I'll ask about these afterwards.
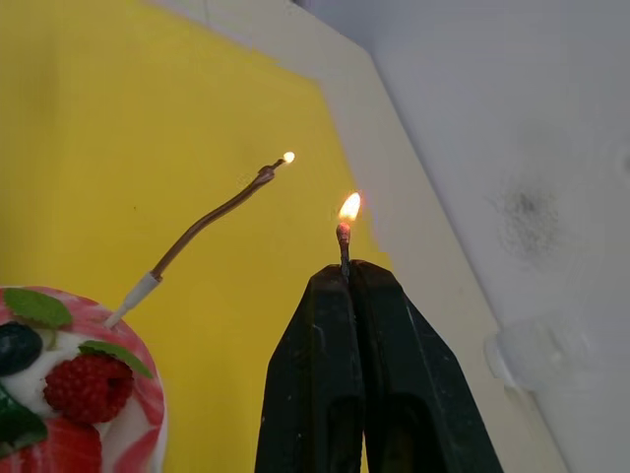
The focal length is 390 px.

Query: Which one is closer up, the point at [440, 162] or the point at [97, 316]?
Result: the point at [97, 316]
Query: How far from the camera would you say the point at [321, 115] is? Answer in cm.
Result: 47.9 centimetres
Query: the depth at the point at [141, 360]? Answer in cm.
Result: 13.1 centimetres
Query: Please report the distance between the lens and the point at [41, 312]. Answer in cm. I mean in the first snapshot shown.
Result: 11.3 centimetres
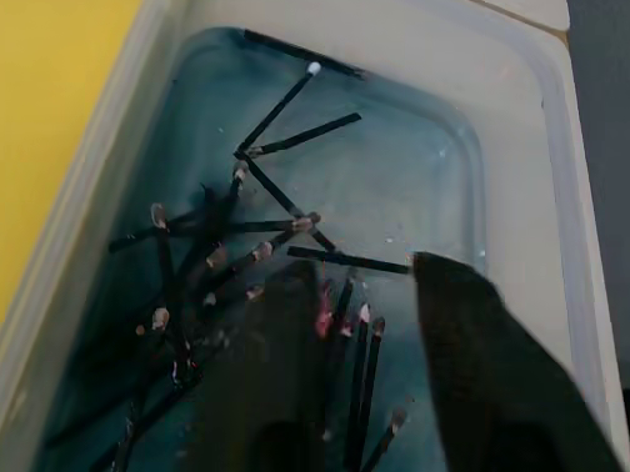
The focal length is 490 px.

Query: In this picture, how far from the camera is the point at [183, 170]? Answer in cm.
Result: 15.9 centimetres
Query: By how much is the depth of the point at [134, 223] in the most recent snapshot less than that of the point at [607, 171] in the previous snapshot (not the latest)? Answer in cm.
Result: 32.2 centimetres
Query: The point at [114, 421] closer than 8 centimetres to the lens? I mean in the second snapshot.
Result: nope
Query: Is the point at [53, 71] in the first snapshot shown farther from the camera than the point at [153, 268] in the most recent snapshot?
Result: yep
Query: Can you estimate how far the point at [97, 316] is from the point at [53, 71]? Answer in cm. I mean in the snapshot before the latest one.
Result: 21.0 centimetres
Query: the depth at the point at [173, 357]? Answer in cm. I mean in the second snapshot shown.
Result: 13.6 centimetres
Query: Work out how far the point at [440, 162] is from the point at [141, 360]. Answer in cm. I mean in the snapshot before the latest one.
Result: 61.2 centimetres
